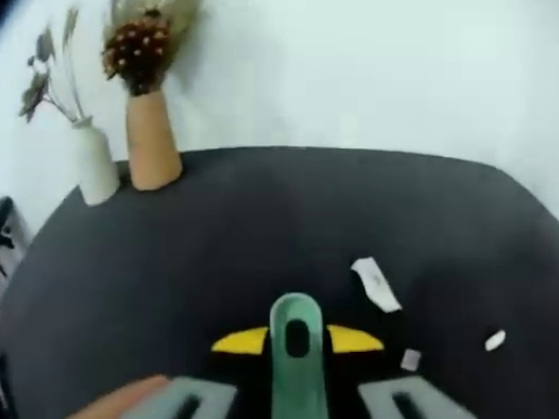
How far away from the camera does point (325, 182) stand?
0.315 m

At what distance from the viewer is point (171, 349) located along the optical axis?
0.127 m

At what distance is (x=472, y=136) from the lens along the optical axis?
0.412m

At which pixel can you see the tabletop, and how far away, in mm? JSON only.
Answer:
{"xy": [200, 250], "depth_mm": 209}

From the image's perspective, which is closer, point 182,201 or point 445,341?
point 445,341

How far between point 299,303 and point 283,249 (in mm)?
91

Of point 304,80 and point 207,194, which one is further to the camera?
point 304,80

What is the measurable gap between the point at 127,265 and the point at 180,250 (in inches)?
2.44

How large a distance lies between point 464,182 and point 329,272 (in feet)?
1.252

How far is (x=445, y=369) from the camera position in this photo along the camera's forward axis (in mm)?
101

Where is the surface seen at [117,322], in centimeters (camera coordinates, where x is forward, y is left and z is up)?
(13.7, 13.9, -9.1)

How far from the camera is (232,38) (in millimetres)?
304

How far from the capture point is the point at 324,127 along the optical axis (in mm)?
417

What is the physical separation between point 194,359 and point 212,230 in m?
0.137

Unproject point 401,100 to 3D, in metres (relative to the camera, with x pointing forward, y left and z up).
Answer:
(0.377, -0.243, 0.228)

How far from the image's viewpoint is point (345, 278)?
18.1 centimetres

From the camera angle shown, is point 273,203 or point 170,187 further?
point 170,187

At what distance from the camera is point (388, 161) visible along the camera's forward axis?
0.390 metres
